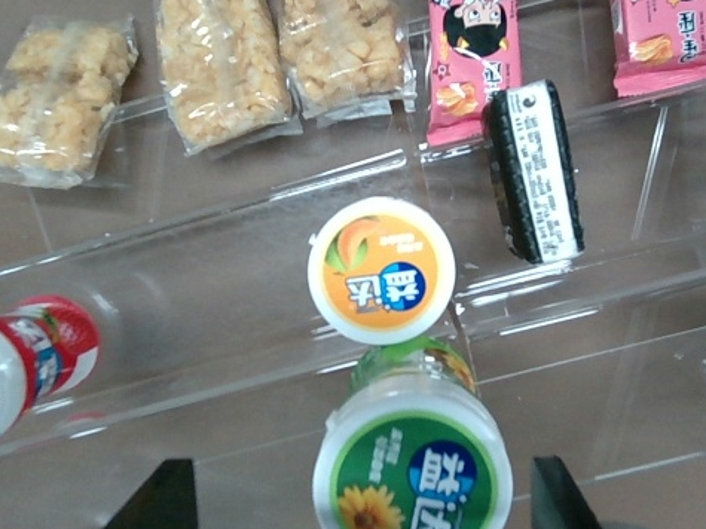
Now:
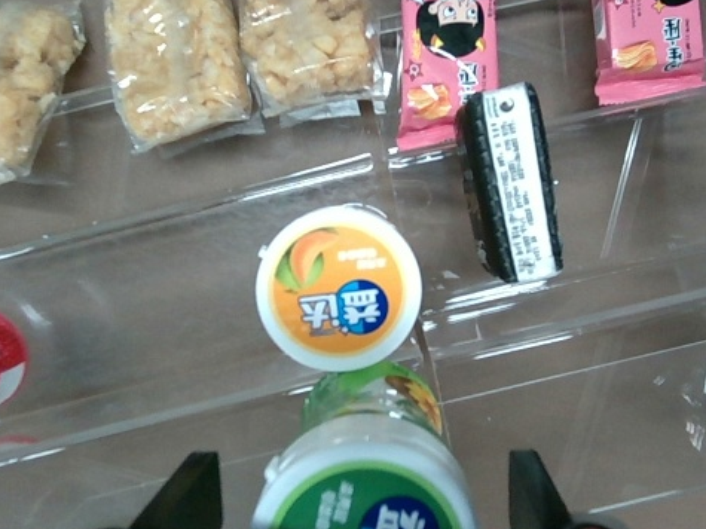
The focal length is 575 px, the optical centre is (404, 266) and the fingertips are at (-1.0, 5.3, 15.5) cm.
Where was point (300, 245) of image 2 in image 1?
[347, 232]
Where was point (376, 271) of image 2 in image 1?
[414, 254]
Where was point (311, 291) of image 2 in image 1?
[357, 273]
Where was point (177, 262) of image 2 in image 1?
[230, 253]
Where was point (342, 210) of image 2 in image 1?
[382, 200]
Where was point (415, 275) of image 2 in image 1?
[449, 257]
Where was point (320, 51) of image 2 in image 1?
[354, 55]
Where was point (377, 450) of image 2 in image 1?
[421, 402]
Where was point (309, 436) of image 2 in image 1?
[361, 393]
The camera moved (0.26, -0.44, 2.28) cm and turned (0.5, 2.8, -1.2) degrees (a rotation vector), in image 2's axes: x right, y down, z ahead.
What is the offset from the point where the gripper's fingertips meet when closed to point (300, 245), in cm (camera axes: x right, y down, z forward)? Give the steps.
In image 1: (347, 232)
Lens distortion: small
With the camera's turn undone = (347, 232) rotated by (-0.5, -2.8, 1.2) degrees = (319, 235)
Disparity in x = 319 - 300 = 19 px
Pixels from centre = 319 - 404 = -85 px
Depth = (focal length × move right - pixels from centre × move ahead) / disparity = (575 × 0.26 - (-85) × 2.28) / 19 = (149.5 - (-193.8)) / 19 = 343.3 / 19 = 18.1 cm
Right of the camera = (x - centre x) × depth / focal length = (300 - 404) × 18.1 / 575 = -3.3 cm
Down from the camera = (y - centre y) × depth / focal length = (245 - 266) × 18.1 / 575 = -0.7 cm
Offset = (right, down, depth) - fingertips = (-3.3, -0.7, 18.1) - (-1.0, 5.3, 15.5) = (-2.3, -6.0, 2.6) cm
Between the fingers? no
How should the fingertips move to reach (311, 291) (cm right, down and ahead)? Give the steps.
In image 1: (357, 273)
Lens distortion: small
With the camera's turn undone = (357, 273) rotated by (-0.5, -2.8, 1.2) degrees = (328, 277)
Disparity in x = 328 - 311 = 17 px
Pixels from centre = 328 - 404 = -76 px
Depth = (focal length × move right - pixels from centre × move ahead) / disparity = (575 × 0.26 - (-76) × 2.28) / 17 = (149.5 - (-173.28)) / 17 = 322.78 / 17 = 19.0 cm
Right of the camera = (x - centre x) × depth / focal length = (311 - 404) × 19.0 / 575 = -3.1 cm
Down from the camera = (y - centre y) × depth / focal length = (291 - 266) × 19.0 / 575 = 0.8 cm
Offset = (right, down, depth) - fingertips = (-3.1, 0.8, 19.0) - (-1.0, 5.3, 15.5) = (-2.1, -4.5, 3.5) cm
Between the fingers? no
